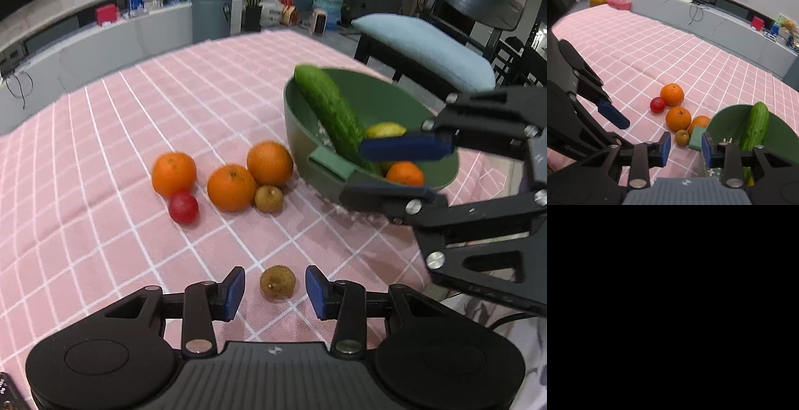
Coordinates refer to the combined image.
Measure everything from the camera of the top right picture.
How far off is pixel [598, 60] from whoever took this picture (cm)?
38.0 cm
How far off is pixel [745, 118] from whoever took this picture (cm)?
25.4 cm
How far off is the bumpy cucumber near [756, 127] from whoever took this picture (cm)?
21.7 cm
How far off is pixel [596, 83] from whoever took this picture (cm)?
18.4 cm
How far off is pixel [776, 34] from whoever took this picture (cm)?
143.3 cm
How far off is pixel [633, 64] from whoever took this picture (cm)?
39.4 cm
